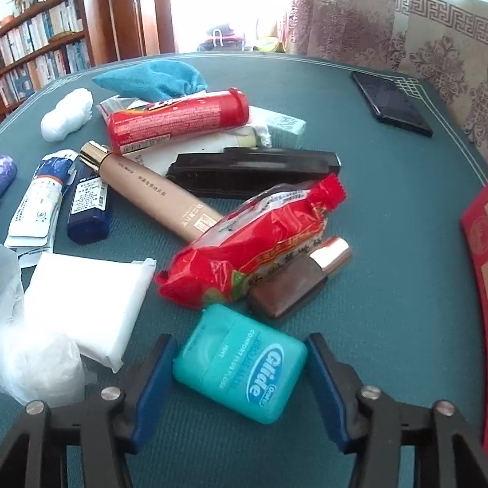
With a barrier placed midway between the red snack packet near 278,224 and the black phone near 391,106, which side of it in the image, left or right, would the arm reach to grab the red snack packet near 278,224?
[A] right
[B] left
[B] left
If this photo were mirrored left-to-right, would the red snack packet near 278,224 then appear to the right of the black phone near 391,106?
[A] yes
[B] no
[A] yes
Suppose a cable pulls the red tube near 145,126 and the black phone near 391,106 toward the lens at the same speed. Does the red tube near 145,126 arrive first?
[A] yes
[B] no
[A] yes
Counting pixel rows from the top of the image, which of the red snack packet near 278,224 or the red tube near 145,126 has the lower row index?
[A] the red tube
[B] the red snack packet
[A] the red tube
